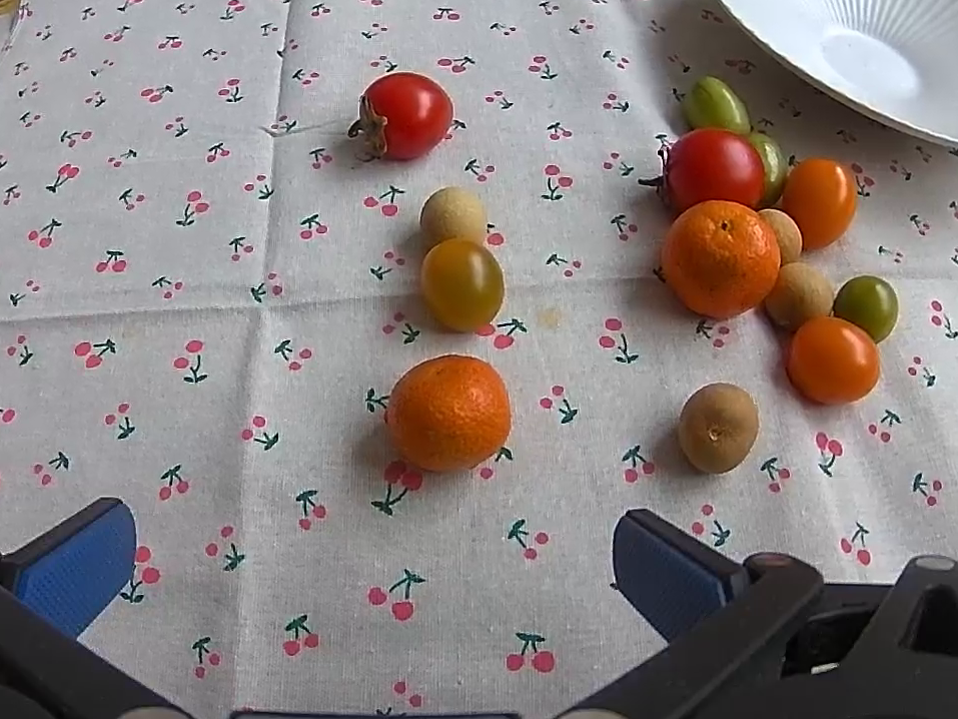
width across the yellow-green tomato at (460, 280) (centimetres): 2.7
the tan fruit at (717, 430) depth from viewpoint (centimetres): 21.2
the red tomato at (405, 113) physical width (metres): 0.037
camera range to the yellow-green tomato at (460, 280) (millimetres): 249
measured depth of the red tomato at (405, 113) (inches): 11.5
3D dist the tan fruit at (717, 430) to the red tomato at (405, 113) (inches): 6.8
